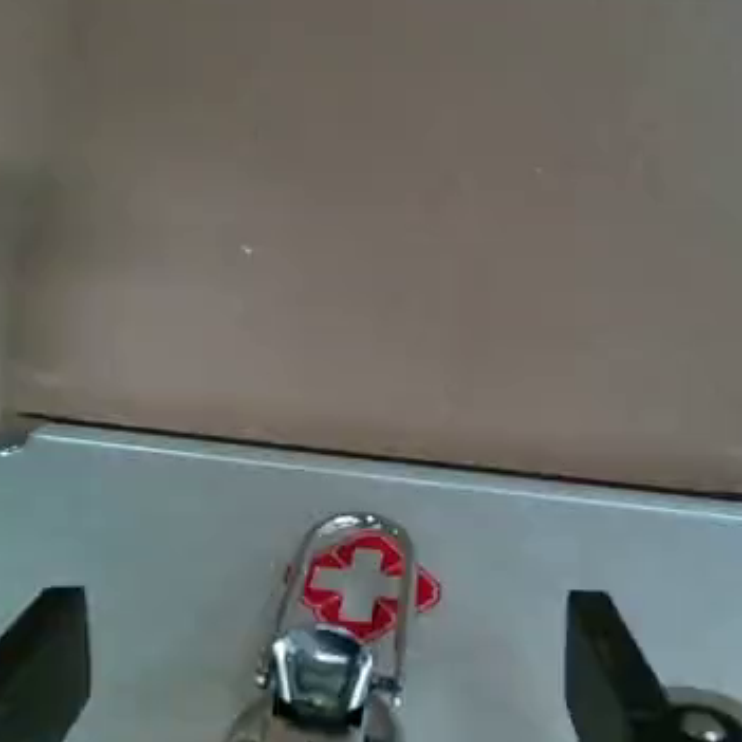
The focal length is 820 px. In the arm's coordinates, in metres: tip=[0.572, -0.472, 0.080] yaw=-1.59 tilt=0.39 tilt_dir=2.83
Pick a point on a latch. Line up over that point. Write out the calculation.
Latch: pixel (328, 673)
Going straight down, the gripper lands at: (385, 376)
Gap right in the image ≈ 0.000 m
Gap up in the image ≈ -0.009 m
Image right, in the arm's axes = (cos(yaw), sin(yaw)) = (cos(-1.59), sin(-1.59)) = (-0.019, -1.000)
Image up, in the arm's axes = (-sin(yaw), cos(yaw)) = (1.000, -0.019)
Move = gap right × image right + gap up × image up = 0.000 × (-0.019, -1.000) + (-0.009) × (1.000, -0.019) = (-0.009, 0.000) m
New position = tip + move = (0.572, -0.472) + (-0.009, 0.000) = (0.563, -0.472) m
Distance to move = √((-0.009)² + 0.000²) = 0.009 m
Lined up already (within 0.02 m)? 0.009 < 0.02, so yes
